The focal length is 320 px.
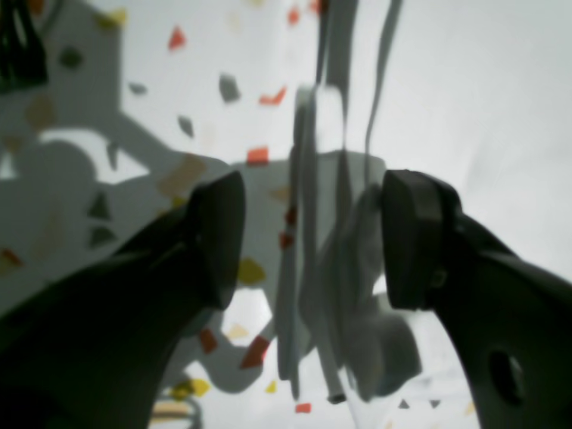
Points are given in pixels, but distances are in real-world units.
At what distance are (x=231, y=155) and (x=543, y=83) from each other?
0.157 m

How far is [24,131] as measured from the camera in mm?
121

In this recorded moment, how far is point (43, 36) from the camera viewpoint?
0.119 m

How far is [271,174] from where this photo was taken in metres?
0.128

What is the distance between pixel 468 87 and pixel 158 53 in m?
0.132

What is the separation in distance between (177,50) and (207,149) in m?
0.038

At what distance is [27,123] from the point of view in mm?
121

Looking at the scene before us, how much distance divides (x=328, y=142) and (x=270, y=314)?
72 millimetres

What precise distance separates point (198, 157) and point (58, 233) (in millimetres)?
56

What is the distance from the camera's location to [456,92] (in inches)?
5.54

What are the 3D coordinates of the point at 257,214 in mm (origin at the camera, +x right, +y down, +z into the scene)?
(-10, 0, 127)

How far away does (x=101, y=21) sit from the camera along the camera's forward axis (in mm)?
121

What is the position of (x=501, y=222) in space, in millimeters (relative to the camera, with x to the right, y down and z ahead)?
(105, 4, 147)

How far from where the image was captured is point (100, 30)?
12.2 cm

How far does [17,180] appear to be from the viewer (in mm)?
121

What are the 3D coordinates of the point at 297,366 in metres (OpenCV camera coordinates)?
(0.005, 0.063, 0.133)

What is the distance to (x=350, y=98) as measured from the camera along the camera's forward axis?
0.130 metres

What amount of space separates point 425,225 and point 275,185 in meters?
0.065
